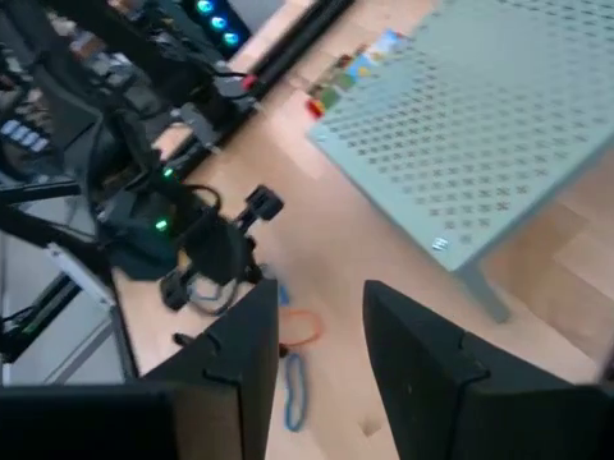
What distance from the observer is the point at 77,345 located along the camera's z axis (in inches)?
82.79

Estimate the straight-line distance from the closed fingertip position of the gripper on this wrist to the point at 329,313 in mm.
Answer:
372

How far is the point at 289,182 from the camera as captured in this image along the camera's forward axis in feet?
1.992

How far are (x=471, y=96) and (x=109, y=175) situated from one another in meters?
0.326

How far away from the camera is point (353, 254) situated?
493 millimetres

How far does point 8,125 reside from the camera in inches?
67.26

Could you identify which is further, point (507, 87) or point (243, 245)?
point (243, 245)

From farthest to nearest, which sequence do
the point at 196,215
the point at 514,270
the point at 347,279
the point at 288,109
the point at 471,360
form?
the point at 288,109
the point at 347,279
the point at 196,215
the point at 514,270
the point at 471,360

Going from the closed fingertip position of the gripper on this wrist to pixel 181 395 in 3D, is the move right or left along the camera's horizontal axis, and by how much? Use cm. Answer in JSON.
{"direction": "left", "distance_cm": 1.6}

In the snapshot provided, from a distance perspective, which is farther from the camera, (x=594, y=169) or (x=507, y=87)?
(x=594, y=169)

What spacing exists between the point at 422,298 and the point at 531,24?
0.844 feet

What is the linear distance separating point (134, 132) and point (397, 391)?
370 mm

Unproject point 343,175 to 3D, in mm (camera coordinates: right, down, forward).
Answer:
(48, -73, 558)

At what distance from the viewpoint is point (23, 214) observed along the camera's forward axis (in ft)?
2.125

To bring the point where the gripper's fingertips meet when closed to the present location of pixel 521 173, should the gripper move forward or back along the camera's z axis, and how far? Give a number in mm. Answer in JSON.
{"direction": "forward", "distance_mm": 176}

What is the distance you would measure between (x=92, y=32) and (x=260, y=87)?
11.33 inches

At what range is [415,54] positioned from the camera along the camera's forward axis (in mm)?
391

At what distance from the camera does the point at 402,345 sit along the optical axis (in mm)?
82

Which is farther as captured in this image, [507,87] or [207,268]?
[207,268]

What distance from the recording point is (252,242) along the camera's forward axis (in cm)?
48.8

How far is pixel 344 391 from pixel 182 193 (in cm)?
26.2

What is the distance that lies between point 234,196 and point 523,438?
2.075 feet

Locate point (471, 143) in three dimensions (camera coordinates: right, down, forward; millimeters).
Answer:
(123, -65, 316)

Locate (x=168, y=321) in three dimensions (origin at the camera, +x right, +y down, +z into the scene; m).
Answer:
(-0.207, 0.136, 0.608)

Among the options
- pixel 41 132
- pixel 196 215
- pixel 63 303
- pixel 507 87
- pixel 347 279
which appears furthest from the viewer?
pixel 41 132

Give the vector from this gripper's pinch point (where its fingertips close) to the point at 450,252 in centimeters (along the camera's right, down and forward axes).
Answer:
(9.2, -0.3, 17.7)

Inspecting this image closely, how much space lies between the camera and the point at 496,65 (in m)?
0.336
